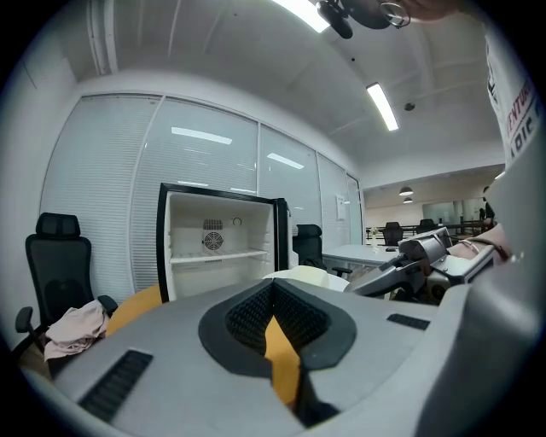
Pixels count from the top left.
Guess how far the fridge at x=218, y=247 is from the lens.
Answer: About 0.538 meters.
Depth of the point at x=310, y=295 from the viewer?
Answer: Approximately 0.076 meters.
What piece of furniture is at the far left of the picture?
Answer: A black office chair
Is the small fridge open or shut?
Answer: The small fridge is open.
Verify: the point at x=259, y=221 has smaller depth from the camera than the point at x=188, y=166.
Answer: Yes.
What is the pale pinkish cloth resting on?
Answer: The cloth is on the seat of the black chair on the left.
